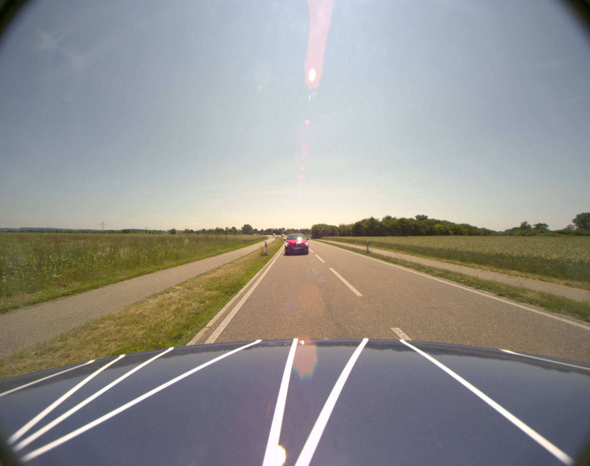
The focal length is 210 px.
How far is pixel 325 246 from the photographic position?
24875mm

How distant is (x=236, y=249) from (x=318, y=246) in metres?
10.1

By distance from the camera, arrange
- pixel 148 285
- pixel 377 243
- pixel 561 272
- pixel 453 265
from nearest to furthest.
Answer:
pixel 148 285, pixel 561 272, pixel 453 265, pixel 377 243

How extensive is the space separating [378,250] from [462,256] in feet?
32.1

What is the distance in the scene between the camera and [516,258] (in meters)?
11.2

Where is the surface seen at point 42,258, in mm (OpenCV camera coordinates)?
(-11261, 1029, 9200)

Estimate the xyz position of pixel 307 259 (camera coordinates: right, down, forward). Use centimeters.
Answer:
(71, 155, 1327)

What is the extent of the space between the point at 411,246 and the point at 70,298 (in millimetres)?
23696

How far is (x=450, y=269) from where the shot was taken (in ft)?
40.1

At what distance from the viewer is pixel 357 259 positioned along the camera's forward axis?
1271cm

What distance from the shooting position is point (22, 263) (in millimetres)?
8843

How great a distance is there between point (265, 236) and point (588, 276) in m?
68.5

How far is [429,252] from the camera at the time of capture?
58.5 ft

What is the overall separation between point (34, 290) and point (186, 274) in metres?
4.83

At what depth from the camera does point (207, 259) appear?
16.6 meters

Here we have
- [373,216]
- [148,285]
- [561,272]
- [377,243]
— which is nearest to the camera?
[148,285]

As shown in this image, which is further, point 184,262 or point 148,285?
point 184,262

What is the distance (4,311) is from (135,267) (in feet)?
18.1

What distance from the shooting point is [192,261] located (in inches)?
593

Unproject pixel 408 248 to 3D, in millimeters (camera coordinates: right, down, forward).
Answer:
(11391, 1312, 21026)

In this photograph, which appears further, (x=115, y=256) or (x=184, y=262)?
(x=184, y=262)

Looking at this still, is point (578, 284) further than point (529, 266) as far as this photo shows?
No

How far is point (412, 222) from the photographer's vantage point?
7345 cm
